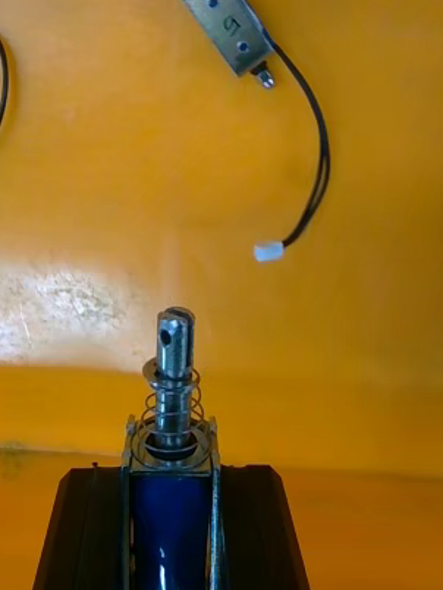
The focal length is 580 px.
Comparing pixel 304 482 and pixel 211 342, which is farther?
pixel 304 482

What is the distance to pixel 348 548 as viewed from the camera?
0.254 m

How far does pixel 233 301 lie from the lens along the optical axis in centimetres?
22.9

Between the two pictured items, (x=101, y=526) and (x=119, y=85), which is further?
(x=119, y=85)

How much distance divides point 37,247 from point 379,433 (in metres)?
0.165

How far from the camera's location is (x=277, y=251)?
190mm

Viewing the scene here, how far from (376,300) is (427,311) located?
2.0 cm

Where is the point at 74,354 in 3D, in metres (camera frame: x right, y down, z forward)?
(-0.062, 0.025, 0.245)

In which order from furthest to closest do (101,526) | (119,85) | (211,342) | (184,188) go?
(211,342), (184,188), (119,85), (101,526)

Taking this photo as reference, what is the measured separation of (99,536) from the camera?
89 millimetres

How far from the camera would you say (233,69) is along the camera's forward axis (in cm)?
16.5

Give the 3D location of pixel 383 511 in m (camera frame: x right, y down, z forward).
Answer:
(0.069, 0.092, 0.268)

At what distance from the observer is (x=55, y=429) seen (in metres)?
0.269

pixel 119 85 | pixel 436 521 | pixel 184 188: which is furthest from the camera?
pixel 436 521

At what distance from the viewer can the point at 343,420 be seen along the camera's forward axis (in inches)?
10.31

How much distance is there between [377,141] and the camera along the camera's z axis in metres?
0.192

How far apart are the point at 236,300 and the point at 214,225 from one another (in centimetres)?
3.4

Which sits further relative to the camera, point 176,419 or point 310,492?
point 310,492

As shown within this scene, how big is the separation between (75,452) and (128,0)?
0.202m

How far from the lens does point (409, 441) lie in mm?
268

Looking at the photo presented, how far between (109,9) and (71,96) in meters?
0.031

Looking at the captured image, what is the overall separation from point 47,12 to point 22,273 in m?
0.100

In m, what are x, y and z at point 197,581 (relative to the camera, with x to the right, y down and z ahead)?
(-0.004, 0.047, 0.102)
